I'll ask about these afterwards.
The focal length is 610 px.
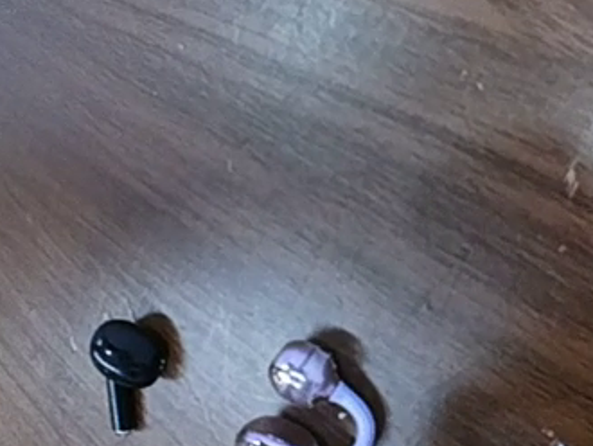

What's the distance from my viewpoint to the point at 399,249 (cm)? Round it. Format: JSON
{"result_cm": 12}

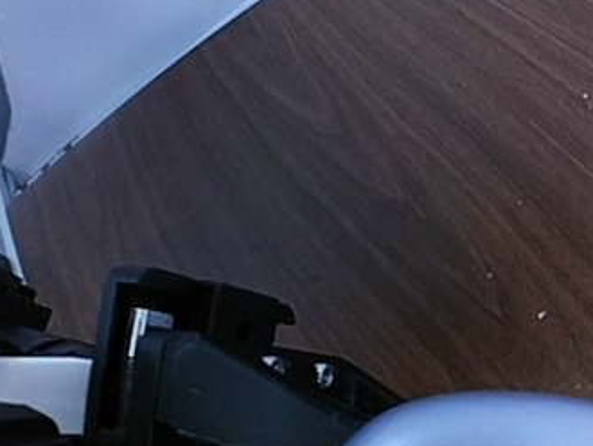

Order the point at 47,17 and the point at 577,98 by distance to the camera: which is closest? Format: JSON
{"result": "point at 577,98"}

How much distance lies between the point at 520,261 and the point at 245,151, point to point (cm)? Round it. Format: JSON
{"result_cm": 21}

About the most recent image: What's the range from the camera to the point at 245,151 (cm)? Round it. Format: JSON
{"result_cm": 44}

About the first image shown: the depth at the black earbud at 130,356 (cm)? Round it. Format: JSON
{"result_cm": 14}

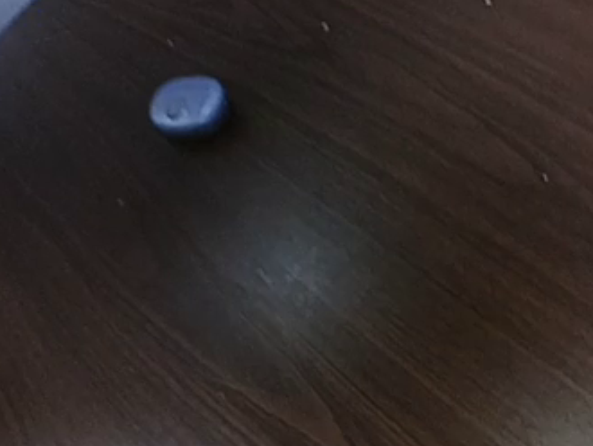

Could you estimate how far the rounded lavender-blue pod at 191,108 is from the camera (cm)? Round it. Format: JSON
{"result_cm": 42}

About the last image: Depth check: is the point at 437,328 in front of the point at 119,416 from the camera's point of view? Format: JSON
{"result": true}

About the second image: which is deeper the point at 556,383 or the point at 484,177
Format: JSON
{"result": "point at 484,177"}

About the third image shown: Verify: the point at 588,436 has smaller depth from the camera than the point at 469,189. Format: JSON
{"result": true}

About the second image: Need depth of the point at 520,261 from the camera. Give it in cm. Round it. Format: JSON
{"result_cm": 33}

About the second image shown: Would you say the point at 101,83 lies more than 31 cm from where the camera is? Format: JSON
{"result": true}

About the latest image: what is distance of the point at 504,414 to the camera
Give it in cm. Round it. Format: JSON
{"result_cm": 28}

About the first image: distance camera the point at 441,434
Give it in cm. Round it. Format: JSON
{"result_cm": 12}

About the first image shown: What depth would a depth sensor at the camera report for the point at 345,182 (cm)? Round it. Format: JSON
{"result_cm": 13}

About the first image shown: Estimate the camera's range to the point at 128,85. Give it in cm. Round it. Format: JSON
{"result_cm": 15}

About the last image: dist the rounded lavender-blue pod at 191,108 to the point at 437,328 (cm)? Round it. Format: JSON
{"result_cm": 23}

